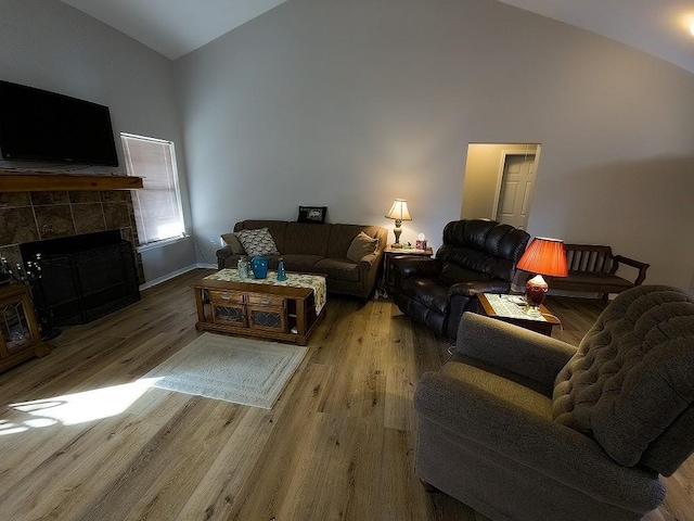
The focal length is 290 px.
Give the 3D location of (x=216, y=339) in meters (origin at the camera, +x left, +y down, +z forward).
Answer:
(1.22, 0.74, 2.73)

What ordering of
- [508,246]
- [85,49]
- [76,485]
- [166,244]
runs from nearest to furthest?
[76,485] < [508,246] < [85,49] < [166,244]

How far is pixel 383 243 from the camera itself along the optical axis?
158 inches

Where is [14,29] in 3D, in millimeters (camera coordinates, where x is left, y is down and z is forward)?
(2954, -2048, 2590)

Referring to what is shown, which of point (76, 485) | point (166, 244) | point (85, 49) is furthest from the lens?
point (166, 244)

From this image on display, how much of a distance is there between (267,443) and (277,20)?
15.9 ft

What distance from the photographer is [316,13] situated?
3.77m

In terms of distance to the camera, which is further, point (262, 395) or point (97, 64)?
point (97, 64)

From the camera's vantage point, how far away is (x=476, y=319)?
5.56 ft

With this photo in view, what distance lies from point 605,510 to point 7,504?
248 centimetres

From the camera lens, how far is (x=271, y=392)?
205 centimetres

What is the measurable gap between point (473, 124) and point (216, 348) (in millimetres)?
3826

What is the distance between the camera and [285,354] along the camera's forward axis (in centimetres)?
250

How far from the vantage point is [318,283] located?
9.50 ft

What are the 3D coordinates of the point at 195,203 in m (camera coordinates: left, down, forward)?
(2.50, -0.94, 4.82)

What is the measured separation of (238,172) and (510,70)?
153 inches

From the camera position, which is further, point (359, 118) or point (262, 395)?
point (359, 118)

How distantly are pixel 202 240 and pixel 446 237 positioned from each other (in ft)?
12.9

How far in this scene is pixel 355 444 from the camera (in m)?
1.67

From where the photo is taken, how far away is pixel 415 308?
2.90 metres

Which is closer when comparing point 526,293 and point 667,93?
point 526,293

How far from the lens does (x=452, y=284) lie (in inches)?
110

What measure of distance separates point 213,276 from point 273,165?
213 cm
